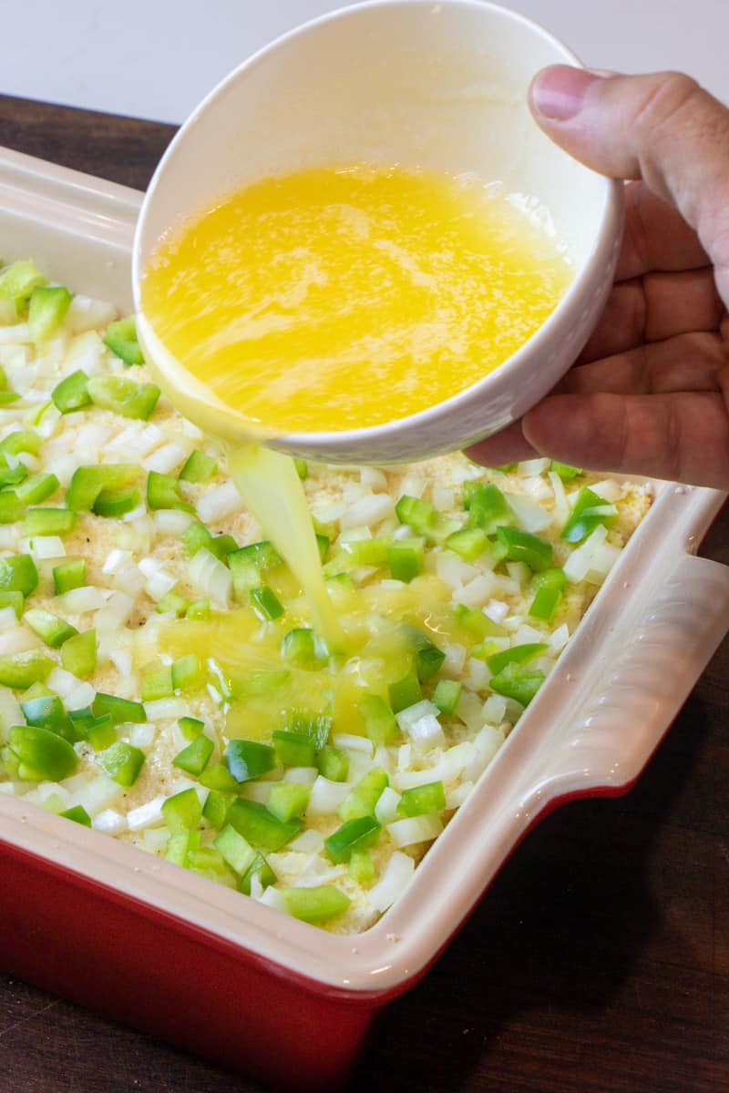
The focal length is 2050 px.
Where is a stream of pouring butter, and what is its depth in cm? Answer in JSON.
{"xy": [286, 525], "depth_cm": 45.9}
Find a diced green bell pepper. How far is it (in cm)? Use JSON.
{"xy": [261, 825], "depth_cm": 44.8}
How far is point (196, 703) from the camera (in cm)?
47.7
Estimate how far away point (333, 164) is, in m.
0.435
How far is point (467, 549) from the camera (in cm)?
50.2
